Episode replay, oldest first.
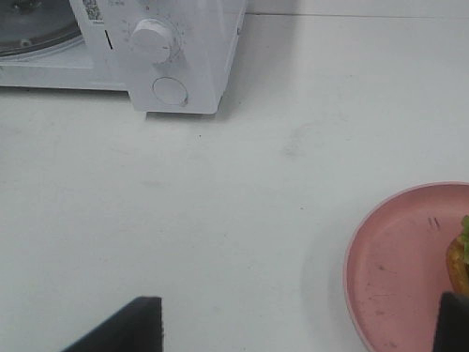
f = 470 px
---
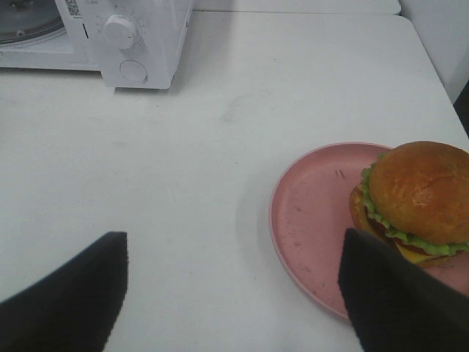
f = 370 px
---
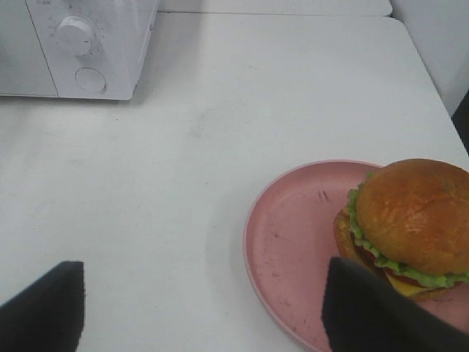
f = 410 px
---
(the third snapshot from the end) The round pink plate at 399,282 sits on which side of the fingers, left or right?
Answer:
right
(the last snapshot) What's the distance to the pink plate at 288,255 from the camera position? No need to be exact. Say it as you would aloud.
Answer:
forty centimetres
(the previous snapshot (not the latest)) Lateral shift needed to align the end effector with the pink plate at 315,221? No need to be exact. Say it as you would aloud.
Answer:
right: nine centimetres
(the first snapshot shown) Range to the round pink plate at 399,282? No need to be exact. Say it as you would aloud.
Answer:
forty centimetres
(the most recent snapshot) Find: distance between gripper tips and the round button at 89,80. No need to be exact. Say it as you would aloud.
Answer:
forty-three centimetres
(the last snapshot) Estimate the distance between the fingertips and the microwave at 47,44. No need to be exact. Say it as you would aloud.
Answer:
forty-two centimetres
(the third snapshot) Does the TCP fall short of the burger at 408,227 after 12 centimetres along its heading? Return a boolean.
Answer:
true
